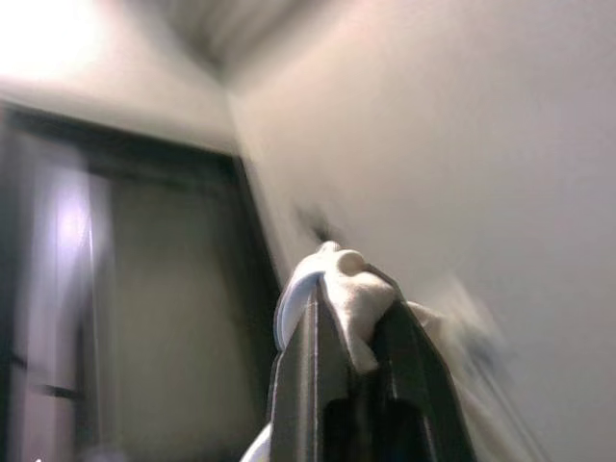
Q1. cloth visible?
A1. Yes

Q2. Depth reading at pixel column 396, row 442?
A2. 66 millimeters

Q3. How do pixel column 334, row 408 and pixel column 389, row 295 compare, which is closer to the camera?
A3. Pixel column 334, row 408

